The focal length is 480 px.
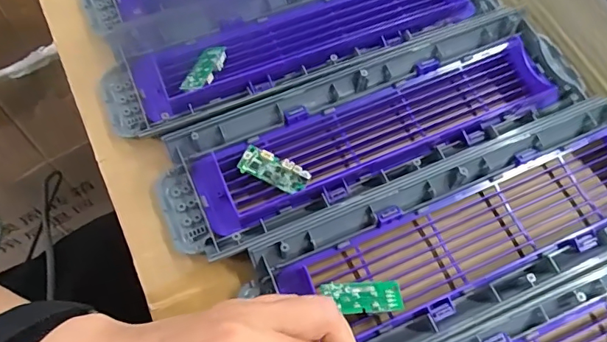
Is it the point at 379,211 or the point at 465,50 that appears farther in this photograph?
the point at 465,50

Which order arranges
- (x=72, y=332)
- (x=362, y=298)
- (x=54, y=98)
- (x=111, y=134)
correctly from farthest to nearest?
(x=54, y=98) → (x=111, y=134) → (x=362, y=298) → (x=72, y=332)

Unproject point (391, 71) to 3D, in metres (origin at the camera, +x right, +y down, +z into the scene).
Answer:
(0.060, -0.068, 0.336)

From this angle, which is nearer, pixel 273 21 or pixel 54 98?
pixel 273 21

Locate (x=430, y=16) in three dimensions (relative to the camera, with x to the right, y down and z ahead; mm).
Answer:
(92, -113, 360)

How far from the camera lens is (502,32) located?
356mm

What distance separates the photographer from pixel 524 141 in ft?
1.04

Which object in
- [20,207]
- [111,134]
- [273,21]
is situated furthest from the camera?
[20,207]

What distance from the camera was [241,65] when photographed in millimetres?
333

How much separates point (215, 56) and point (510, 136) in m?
0.20

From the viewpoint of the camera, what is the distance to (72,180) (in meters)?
0.84

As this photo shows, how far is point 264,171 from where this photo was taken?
301 mm

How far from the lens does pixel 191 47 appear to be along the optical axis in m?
0.33

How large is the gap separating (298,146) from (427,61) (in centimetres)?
10.9

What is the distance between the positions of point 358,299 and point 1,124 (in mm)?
598

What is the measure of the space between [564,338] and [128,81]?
0.31m

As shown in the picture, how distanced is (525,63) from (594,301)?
16.4 centimetres

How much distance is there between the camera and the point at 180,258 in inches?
11.41

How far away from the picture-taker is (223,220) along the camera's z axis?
0.966 ft

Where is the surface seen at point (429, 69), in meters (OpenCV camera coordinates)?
(0.087, -0.071, 0.344)

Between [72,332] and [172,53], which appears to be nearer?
[72,332]

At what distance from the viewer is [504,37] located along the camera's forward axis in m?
0.36

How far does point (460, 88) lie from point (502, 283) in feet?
0.45
